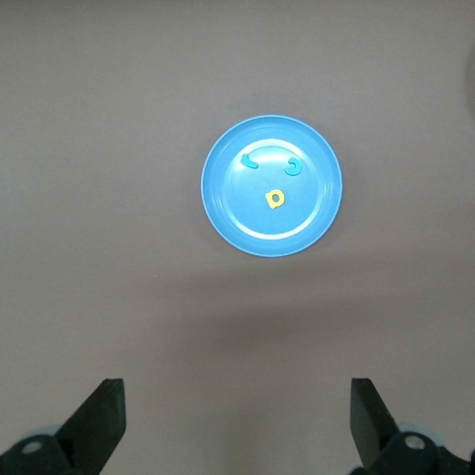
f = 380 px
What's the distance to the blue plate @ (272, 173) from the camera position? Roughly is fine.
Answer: 55 cm.
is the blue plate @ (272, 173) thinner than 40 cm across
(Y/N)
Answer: Y.
